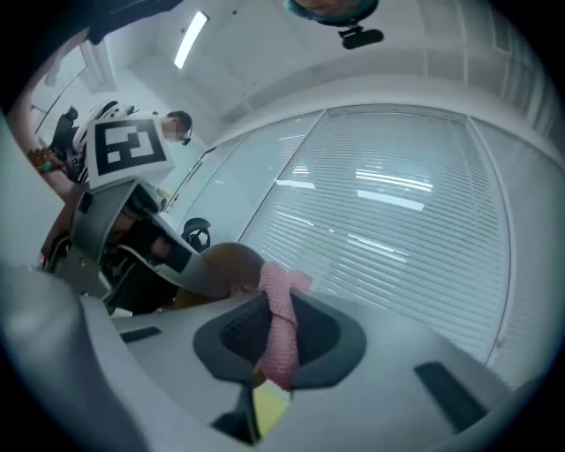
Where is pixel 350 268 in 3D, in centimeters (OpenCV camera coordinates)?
(20.4, 13.5, 36.5)

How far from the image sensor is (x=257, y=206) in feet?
2.253

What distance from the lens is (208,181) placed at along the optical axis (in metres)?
1.267

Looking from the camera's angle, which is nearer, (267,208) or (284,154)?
(267,208)

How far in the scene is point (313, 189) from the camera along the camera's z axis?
0.570 m

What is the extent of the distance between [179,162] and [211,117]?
115.4cm

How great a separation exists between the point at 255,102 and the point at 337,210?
2.910 metres

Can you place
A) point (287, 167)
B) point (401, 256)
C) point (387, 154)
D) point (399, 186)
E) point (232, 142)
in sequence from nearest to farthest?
point (401, 256), point (399, 186), point (387, 154), point (287, 167), point (232, 142)

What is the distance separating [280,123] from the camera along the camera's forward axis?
114.8 centimetres

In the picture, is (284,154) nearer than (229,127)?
Yes

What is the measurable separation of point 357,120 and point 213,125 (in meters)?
2.910

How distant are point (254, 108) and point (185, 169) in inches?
75.83

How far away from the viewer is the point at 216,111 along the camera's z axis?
2.118 meters

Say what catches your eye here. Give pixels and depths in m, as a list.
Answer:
- pink cloth [280,322]: 0.090 m

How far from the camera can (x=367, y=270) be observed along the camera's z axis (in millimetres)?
339

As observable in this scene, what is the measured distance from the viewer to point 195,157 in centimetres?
241.7

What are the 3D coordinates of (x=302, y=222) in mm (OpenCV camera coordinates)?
(75, -4, 519)

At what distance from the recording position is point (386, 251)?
13.19 inches
